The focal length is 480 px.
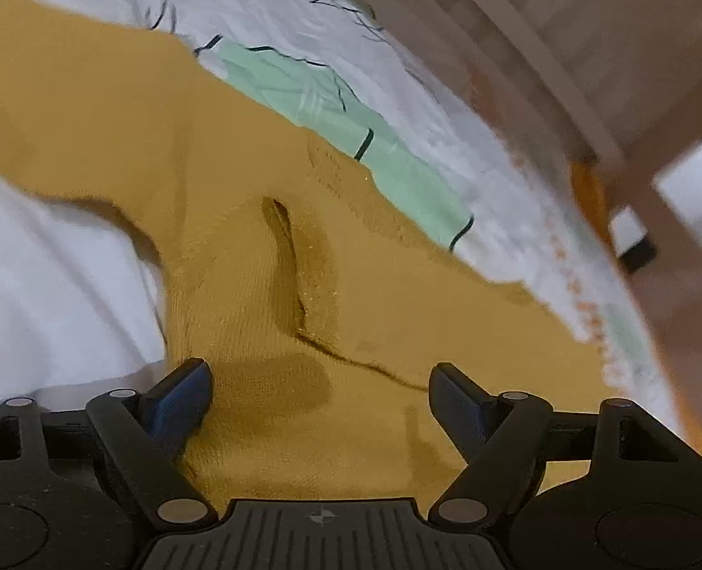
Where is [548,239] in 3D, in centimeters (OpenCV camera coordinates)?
(26.1, -5.8, 58.5)

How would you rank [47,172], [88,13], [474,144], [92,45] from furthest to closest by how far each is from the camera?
[474,144]
[88,13]
[92,45]
[47,172]

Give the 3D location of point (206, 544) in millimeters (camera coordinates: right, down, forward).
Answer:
(-18, 34, 54)

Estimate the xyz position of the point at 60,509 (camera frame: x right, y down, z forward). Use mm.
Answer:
(-42, 33, 54)

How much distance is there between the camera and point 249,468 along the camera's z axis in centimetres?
12.2

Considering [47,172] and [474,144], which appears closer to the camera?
[47,172]

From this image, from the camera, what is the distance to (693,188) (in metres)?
1.19

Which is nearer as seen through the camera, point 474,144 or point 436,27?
point 474,144

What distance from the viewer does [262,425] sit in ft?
0.44

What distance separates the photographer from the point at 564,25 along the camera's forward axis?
39.31 inches

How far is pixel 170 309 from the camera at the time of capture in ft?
0.43

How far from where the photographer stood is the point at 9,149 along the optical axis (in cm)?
10.5

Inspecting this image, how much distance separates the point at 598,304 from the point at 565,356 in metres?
0.32

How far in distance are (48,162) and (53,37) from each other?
0.246 feet

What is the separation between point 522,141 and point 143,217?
100.1 cm

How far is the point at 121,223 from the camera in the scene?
0.13 m

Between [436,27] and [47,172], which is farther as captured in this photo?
[436,27]

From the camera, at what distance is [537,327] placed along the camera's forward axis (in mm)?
355

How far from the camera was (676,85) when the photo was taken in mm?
1086

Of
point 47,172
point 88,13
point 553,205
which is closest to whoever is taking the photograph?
point 47,172

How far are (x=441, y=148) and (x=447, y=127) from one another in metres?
0.10

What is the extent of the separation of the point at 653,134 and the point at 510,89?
54.0cm

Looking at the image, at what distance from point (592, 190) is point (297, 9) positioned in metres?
0.95
